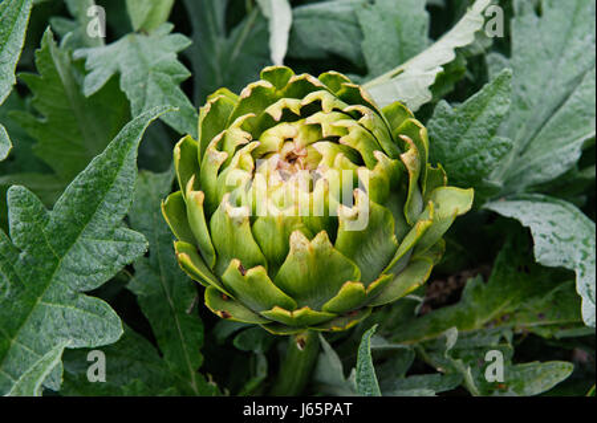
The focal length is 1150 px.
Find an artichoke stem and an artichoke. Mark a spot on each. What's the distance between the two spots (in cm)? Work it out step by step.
Artichoke stem: at (297, 363), depth: about 47.4 cm
Artichoke: at (308, 202), depth: about 40.4 cm
Offset in the image plane: about 6.6 cm
Depth offset = 47.4 - 40.4 = 7.0 cm
Distance = sqrt(offset in the image plane^2 + depth offset^2) = sqrt(6.6^2 + 7.0^2) = 9.6 cm
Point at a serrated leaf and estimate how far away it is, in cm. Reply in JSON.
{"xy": [165, 285], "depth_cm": 48.0}
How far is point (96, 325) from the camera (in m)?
0.423
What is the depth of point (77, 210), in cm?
41.9
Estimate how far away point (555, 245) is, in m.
0.472
